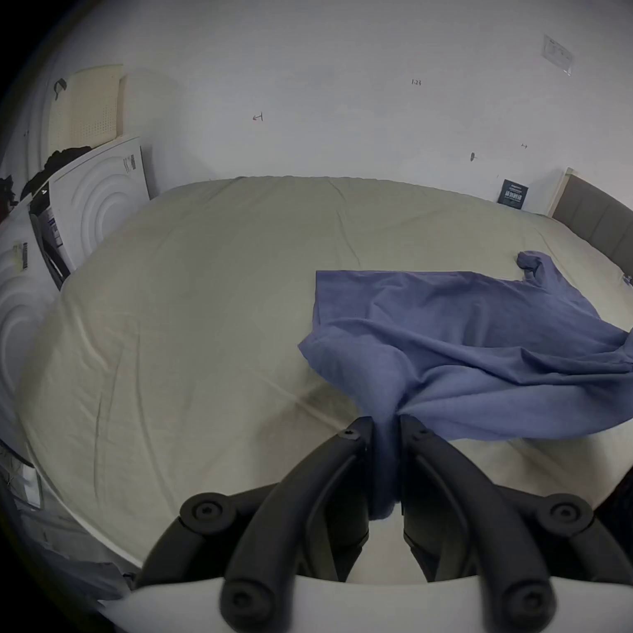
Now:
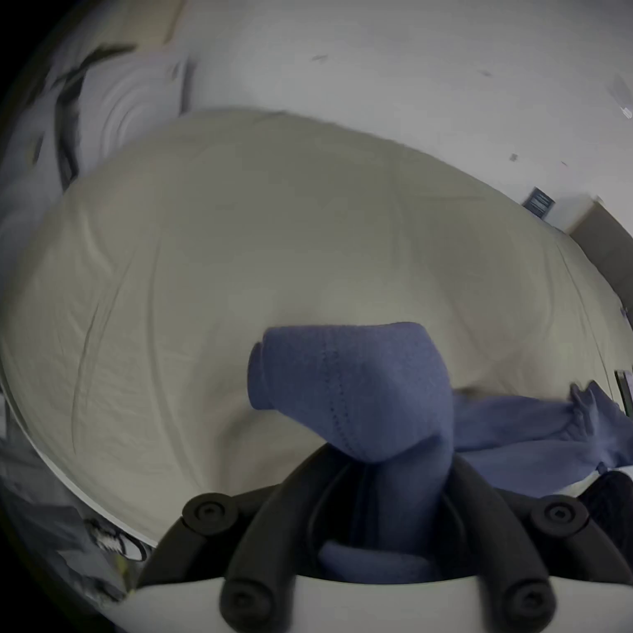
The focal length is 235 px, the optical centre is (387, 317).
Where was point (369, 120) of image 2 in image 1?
[330, 153]
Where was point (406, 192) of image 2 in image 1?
[373, 219]
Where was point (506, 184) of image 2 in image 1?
[476, 186]
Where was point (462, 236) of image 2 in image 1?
[433, 251]
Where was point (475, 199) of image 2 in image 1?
[445, 208]
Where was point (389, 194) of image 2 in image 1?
[356, 226]
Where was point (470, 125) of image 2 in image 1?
[427, 134]
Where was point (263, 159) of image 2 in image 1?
[233, 216]
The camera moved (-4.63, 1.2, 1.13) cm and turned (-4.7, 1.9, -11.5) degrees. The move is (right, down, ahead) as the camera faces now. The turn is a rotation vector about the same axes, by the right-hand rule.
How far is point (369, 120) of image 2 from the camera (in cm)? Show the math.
Same point in image 1: (330, 153)
Lens distortion: too large to triangulate
Depth ≈ 77.3 cm
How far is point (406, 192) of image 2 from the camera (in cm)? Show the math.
Same point in image 1: (373, 219)
Lens distortion: too large to triangulate
Depth ≈ 51.7 cm
